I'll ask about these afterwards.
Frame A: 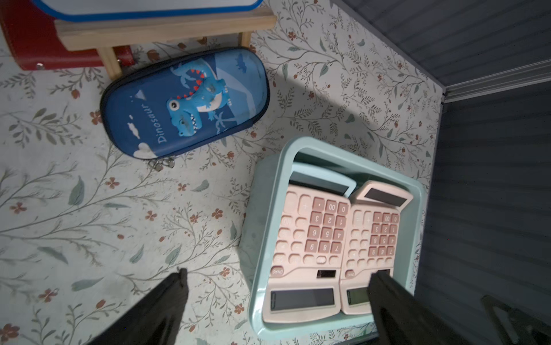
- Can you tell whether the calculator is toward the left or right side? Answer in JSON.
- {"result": "right"}
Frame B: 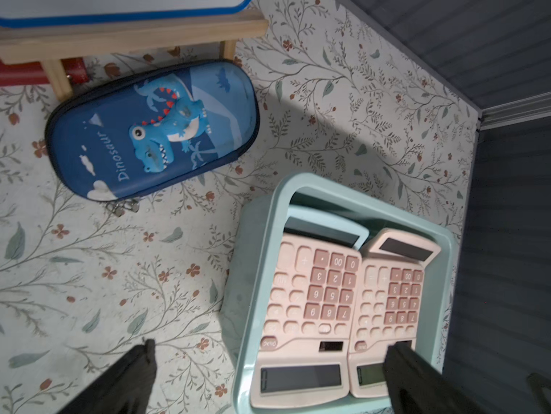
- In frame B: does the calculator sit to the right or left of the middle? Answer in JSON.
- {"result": "right"}
